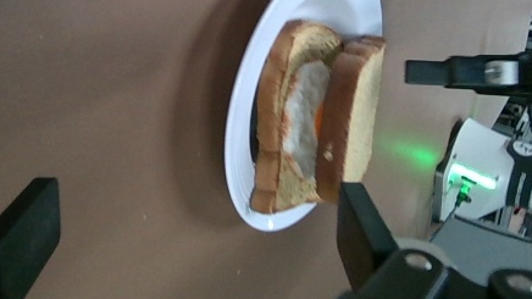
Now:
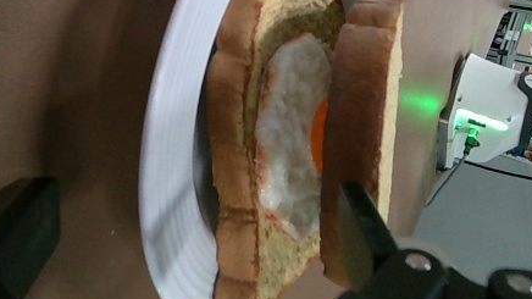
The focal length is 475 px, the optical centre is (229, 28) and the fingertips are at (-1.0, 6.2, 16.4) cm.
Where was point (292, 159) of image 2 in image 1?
[303, 128]
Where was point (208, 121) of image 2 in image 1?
[258, 100]
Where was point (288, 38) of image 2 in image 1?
[308, 60]
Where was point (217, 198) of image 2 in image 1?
[258, 145]
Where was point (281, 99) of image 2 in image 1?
[300, 92]
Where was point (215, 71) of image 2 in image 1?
[265, 72]
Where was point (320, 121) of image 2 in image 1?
[321, 110]
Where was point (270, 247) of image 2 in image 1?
[285, 177]
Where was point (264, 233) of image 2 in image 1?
[283, 167]
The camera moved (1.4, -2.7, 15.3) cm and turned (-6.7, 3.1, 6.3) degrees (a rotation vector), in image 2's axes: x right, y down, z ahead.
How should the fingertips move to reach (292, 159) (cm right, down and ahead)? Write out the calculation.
Match in image 1: (303, 128)
Lens distortion: small
Without the rotation = (303, 128) rotated by (6.7, -3.1, -6.3) degrees = (283, 64)
Disparity in y = 64 - 159 = -95 px
Pixels from centre = 64 - 28 = 36 px
Depth = (focal length * move down - pixels from centre * move ahead) / disparity = (475 * (-2.7) - 36 * 15.3) / (-95) = (-1282.5 - 550.8) / (-95) = -1833.3 / (-95) = 19.3 cm
Right of the camera = (x - centre x) * depth / focal length = (292 - 229) * 19.3 / 475 = 2.6 cm
Down from the camera = (y - centre y) * depth / focal length = (159 - 28) * 19.3 / 475 = 5.3 cm
Offset = (right, down, depth) - fingertips = (2.6, 5.3, 19.3) - (-1.0, 6.2, 16.4) = (3.6, -0.9, 2.9) cm
Between the fingers? no
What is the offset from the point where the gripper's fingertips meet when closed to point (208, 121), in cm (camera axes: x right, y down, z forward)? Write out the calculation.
Match in image 1: (258, 100)
Lens distortion: small
Without the rotation = (258, 100) rotated by (6.7, -3.1, -6.3) degrees = (237, 42)
Disparity in y = 42 - 121 = -79 px
Pixels from centre = 42 - 28 = 14 px
Depth = (focal length * move down - pixels from centre * move ahead) / disparity = (475 * (-2.7) - 14 * 15.3) / (-79) = (-1282.5 - 214.2) / (-79) = -1496.7 / (-79) = 18.9 cm
Right of the camera = (x - centre x) * depth / focal length = (208 - 229) * 18.9 / 475 = -0.8 cm
Down from the camera = (y - centre y) * depth / focal length = (121 - 28) * 18.9 / 475 = 3.7 cm
Offset = (right, down, depth) - fingertips = (-0.8, 3.7, 18.9) - (-1.0, 6.2, 16.4) = (0.2, -2.5, 2.5) cm
Between the fingers? no
